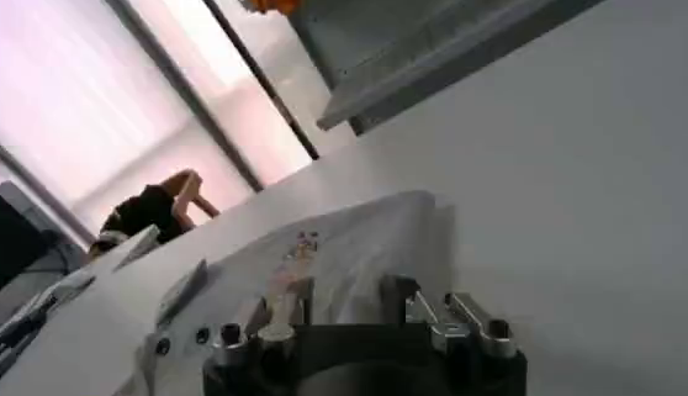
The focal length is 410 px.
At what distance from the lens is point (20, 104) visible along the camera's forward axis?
2.071m

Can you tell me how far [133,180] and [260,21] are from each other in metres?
1.179

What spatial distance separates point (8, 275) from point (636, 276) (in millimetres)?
1308

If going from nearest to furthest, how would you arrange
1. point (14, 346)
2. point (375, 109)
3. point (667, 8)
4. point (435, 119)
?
1. point (667, 8)
2. point (435, 119)
3. point (14, 346)
4. point (375, 109)

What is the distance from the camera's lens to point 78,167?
2229 millimetres

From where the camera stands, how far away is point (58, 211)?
241.9 cm

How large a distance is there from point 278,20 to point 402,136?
130.0 centimetres

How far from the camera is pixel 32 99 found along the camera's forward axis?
6.718 ft

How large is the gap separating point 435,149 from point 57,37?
83.86 inches

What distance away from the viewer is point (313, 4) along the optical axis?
135.7cm

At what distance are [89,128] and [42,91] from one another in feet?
0.883

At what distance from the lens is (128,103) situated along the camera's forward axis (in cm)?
197.1

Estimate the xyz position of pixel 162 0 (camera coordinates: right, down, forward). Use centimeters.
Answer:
(-75.0, -81.1, 167.4)

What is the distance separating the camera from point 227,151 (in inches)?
77.65

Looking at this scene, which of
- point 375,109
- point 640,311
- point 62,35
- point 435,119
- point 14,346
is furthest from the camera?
point 62,35

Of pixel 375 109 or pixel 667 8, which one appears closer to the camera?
pixel 667 8

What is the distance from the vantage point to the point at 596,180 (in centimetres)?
24.5

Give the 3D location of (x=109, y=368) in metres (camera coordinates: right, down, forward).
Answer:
(-0.262, 0.190, 0.448)

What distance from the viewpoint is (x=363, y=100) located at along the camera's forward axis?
3.598 ft

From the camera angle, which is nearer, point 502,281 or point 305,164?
point 502,281

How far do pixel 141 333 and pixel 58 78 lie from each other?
2.019 metres

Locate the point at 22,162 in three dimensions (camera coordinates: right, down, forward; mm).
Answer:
(-1812, -201, 2269)

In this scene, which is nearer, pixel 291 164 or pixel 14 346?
pixel 14 346
